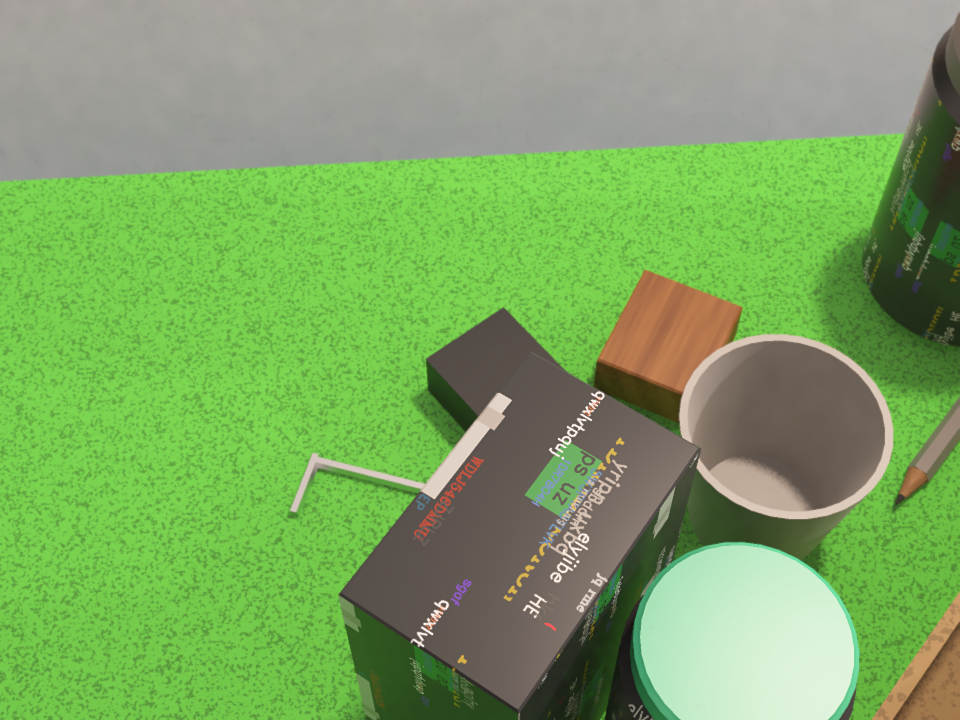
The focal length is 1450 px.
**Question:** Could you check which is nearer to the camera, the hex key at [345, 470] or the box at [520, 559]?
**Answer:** the box

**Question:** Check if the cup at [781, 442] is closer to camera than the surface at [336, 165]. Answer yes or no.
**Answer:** yes

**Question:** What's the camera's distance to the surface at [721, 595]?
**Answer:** about 44.5 centimetres

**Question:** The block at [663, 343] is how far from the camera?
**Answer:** about 62.9 centimetres

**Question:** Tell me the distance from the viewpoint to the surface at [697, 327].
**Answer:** about 63.3 centimetres

